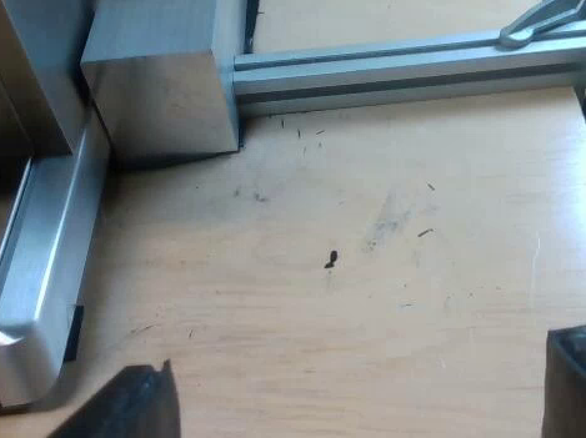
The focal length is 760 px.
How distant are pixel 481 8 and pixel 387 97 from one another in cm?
12.9

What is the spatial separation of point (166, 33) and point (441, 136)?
18.0 centimetres

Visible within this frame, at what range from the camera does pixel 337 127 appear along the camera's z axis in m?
0.503

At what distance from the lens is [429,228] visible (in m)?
0.434

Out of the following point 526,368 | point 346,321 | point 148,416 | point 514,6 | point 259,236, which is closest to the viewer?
point 148,416

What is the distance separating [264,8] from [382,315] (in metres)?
0.313

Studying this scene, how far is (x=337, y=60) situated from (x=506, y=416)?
261 millimetres

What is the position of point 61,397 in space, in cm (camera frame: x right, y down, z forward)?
(-11.6, 9.0, 39.2)

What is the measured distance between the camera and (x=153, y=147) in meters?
0.491

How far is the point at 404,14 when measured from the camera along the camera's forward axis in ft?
1.906

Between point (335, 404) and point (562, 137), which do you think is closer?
point (335, 404)

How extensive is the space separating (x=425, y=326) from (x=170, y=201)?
18.1cm

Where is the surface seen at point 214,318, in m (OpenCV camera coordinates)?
(-0.042, 0.054, 0.412)

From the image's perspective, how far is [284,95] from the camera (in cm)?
50.9

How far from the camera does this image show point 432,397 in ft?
1.185

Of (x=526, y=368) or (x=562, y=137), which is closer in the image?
(x=526, y=368)

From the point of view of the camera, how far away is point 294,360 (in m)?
0.387

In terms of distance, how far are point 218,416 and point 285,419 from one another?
0.109 ft

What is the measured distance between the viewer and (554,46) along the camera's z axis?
1.579 feet

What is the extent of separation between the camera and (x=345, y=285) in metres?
0.415

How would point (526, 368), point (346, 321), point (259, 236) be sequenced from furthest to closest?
point (259, 236), point (346, 321), point (526, 368)

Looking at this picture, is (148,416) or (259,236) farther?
(259,236)

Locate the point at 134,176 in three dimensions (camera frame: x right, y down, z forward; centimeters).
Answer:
(-10.1, -2.7, 49.7)
